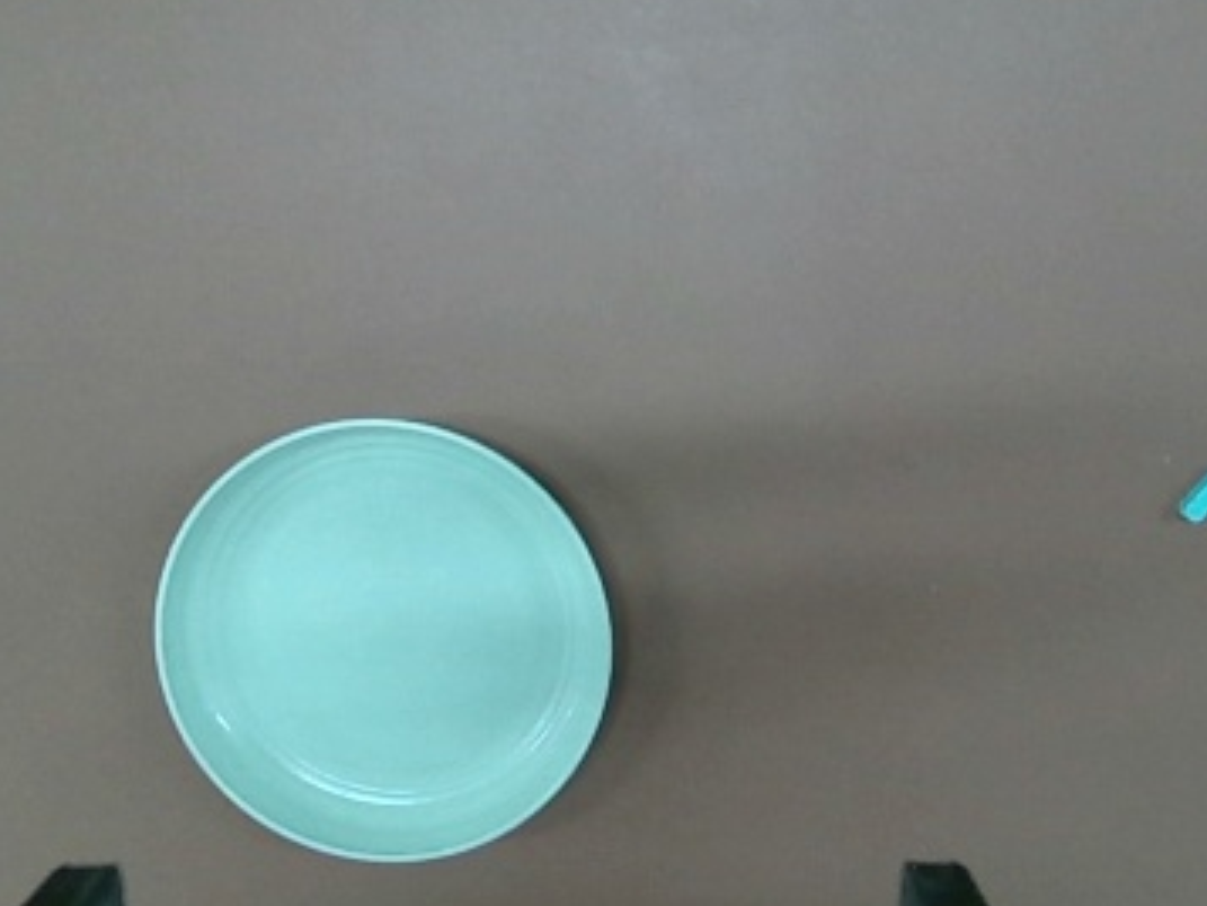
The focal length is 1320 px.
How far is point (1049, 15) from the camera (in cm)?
53.4
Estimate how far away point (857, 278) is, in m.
0.555
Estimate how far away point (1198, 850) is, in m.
0.580
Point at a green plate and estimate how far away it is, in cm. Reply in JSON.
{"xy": [380, 620], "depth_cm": 58.1}
